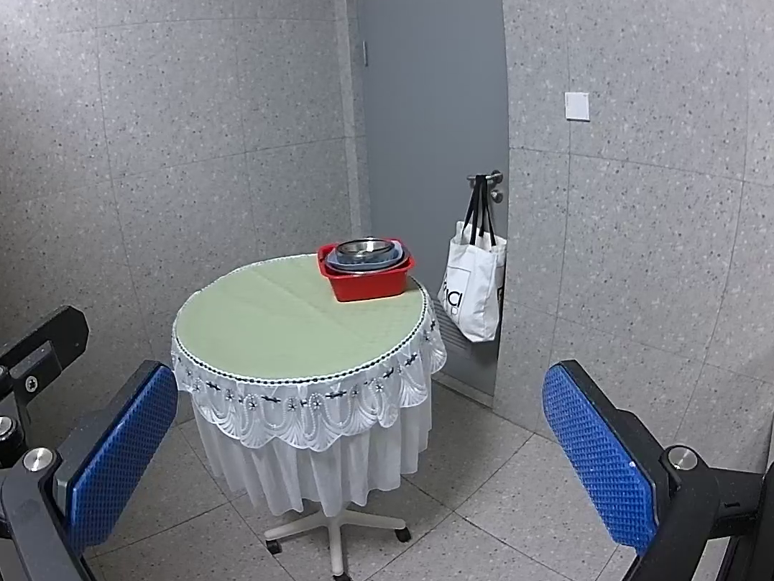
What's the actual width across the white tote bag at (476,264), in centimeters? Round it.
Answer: About 22 centimeters across.
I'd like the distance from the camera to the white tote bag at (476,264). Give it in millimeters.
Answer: That's 1595 millimeters.
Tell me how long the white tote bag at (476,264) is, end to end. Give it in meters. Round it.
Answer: I'd say 0.61 meters.
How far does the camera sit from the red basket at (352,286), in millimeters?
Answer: It's roughly 1013 millimeters from the lens.
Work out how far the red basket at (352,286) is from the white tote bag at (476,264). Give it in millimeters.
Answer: It's about 732 millimeters.
